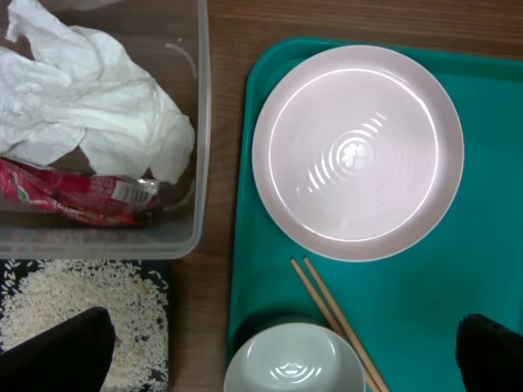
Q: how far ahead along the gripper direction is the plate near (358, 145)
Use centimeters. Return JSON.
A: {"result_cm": 24.6}
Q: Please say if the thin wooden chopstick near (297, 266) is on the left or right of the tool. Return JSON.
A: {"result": "right"}
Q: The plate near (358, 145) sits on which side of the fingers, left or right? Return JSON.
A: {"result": "right"}
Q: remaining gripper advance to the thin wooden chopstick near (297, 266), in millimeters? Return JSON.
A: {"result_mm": 204}
